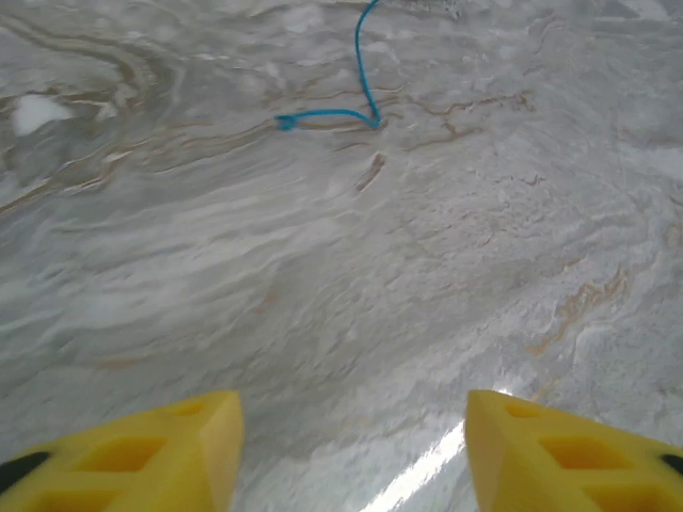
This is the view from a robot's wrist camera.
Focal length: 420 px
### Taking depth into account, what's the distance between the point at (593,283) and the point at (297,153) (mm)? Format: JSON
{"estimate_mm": 164}

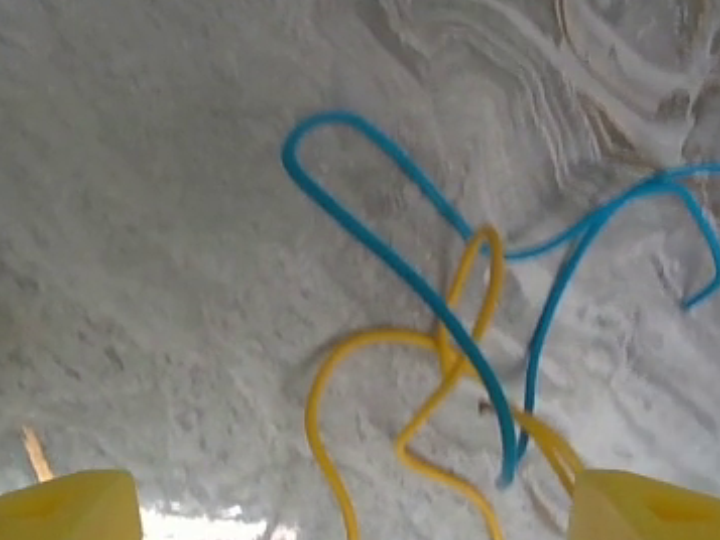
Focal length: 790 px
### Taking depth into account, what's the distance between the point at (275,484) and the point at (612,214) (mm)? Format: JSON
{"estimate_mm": 85}

